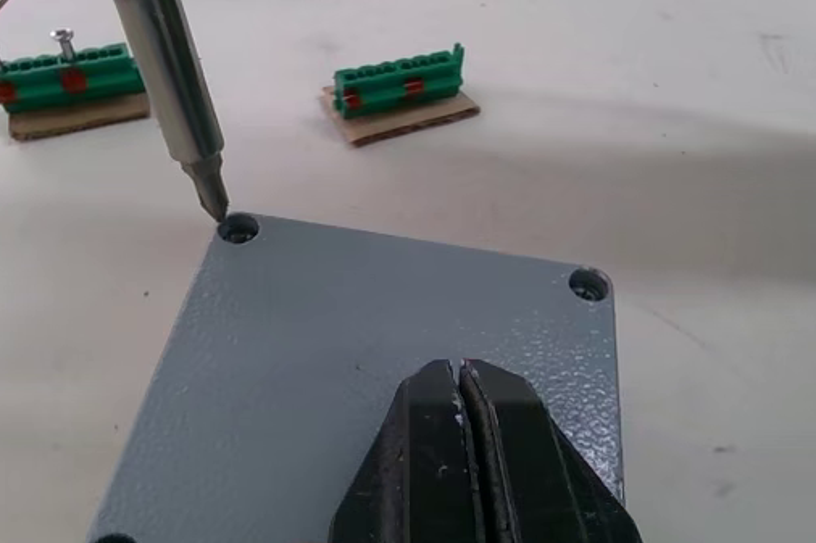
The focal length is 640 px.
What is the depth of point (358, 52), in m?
0.25
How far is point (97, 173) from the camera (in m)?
0.20
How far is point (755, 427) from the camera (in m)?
0.17
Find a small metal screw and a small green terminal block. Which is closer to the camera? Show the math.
Small metal screw: at (63, 34), depth: about 19.5 cm
Small green terminal block: at (374, 89), depth: about 21.8 cm
Compare the depths: 19.5 < 21.8
Closer to the camera: small metal screw
